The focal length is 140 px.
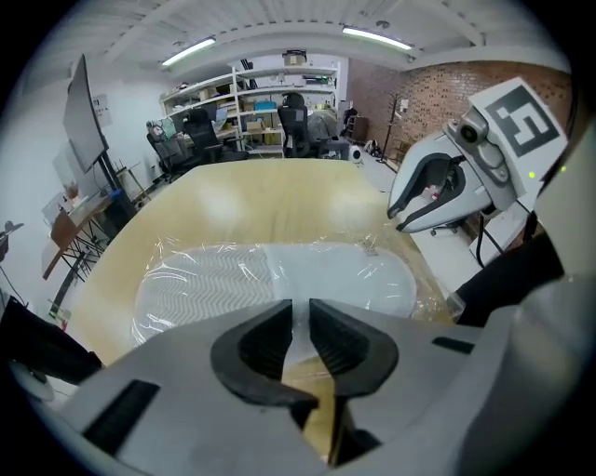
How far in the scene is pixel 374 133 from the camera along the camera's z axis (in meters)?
3.640

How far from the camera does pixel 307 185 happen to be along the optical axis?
307 millimetres

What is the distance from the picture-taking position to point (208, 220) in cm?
21.8

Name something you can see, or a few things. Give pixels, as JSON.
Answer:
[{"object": "clear plastic bag", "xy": [187, 280]}]

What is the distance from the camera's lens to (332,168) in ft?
1.289

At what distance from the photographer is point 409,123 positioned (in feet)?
7.098

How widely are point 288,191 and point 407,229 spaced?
22.4 centimetres

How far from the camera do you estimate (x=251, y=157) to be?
2858 millimetres

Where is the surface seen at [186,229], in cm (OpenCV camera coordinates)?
(-19.2, -0.6, 20.3)

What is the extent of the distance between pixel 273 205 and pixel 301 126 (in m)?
1.686

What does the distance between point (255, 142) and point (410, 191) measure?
394.0cm

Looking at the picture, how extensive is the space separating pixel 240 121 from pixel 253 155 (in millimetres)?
813

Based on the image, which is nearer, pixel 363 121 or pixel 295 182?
pixel 295 182

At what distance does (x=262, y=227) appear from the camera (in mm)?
205

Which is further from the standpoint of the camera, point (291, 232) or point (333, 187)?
point (333, 187)

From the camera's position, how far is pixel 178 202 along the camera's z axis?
0.271m

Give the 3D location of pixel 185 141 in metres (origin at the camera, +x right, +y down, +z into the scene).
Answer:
(-1.736, -1.396, 1.578)
